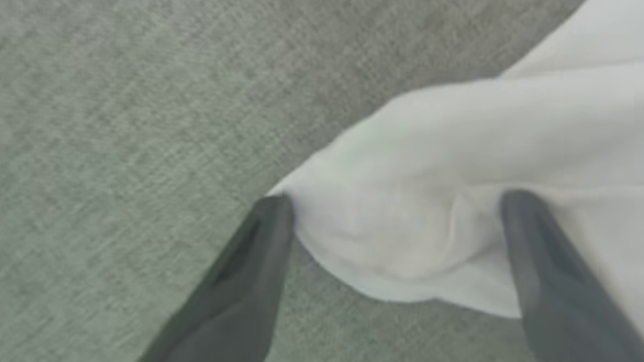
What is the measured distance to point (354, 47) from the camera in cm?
9.0

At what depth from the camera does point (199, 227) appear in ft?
0.347

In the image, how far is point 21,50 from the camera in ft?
0.353

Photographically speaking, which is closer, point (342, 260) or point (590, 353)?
point (590, 353)

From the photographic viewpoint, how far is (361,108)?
9.2cm

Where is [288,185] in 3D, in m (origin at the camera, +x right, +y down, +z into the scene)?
(-0.006, 0.001, 0.099)

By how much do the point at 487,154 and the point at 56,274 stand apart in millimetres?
88

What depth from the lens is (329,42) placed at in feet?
0.298

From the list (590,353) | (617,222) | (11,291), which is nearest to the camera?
(590,353)

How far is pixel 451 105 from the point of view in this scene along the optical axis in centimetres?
8.7

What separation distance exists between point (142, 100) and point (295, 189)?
0.104 ft

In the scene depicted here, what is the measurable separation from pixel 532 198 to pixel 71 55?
0.087 metres

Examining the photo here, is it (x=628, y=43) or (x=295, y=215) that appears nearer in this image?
(x=628, y=43)

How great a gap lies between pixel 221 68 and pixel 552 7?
0.057 m

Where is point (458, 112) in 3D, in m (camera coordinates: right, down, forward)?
(0.022, -0.011, 0.086)

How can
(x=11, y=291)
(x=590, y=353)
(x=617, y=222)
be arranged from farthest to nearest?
1. (x=11, y=291)
2. (x=617, y=222)
3. (x=590, y=353)

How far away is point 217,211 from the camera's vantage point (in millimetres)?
104

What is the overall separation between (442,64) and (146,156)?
2.23 inches

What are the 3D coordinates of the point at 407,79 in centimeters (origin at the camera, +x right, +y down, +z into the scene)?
(1.4, -1.7, 8.9)

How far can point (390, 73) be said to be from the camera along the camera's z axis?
89 millimetres

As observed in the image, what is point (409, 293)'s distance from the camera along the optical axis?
98 millimetres

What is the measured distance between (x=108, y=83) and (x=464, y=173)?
0.066 m

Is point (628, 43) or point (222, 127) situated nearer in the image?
point (628, 43)
